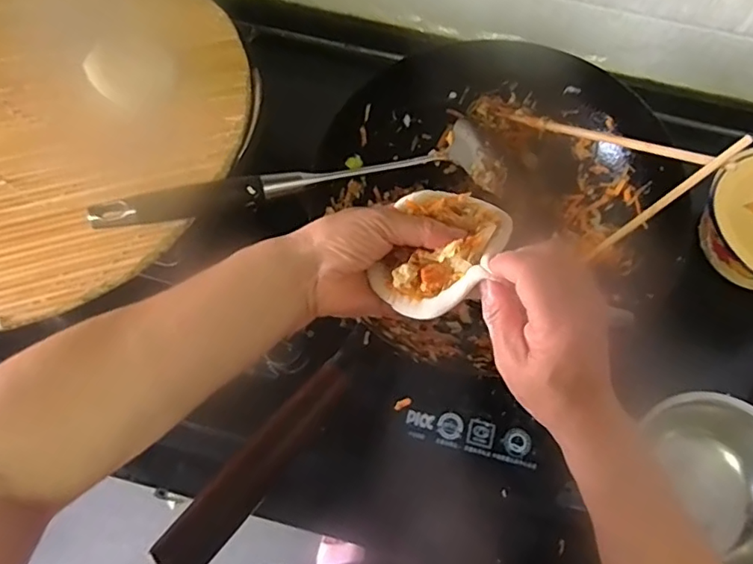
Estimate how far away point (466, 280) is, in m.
0.344
